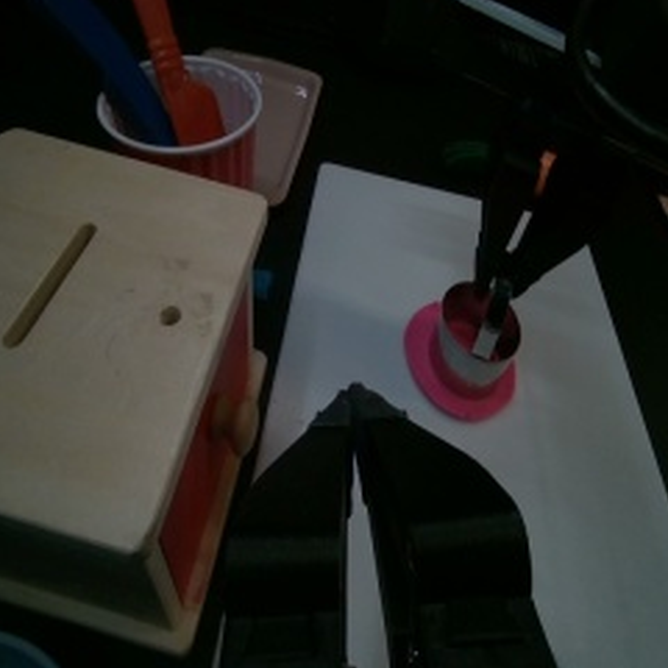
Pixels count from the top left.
Operator: Guess how far the pale wooden box near (104,274) is from the lens. (Unit: millimetres) Format: JSON
Robot: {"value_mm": 187}
Operator: How far does the red cup near (229,162) lie from the point of view of this shot, in millimetres? Format: JSON
Robot: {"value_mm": 257}
Operator: Guess how far the spot at (37,455) is from the lens. (Unit: millimetres) Format: JSON
Robot: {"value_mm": 144}
Operator: Let me check the distance from the pale wooden box near (104,274) to the red cup near (229,162). (Unit: millimetres) Format: JSON
Robot: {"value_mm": 97}
Operator: Does the spot at (285,485) fall at a range of less than 200mm from the camera? Format: JSON
Robot: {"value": true}
Operator: Is the spot at (246,649) less than 110mm from the camera? Format: JSON
Robot: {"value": true}
Operator: Report the point-to-point distance between the spot at (285,485) and the spot at (505,393). (Unit: millimetres) Format: JSON
Robot: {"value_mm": 253}
Operator: Estimate the camera's range to the spot at (627,421). (Unit: millimetres) Format: JSON
Robot: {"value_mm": 314}
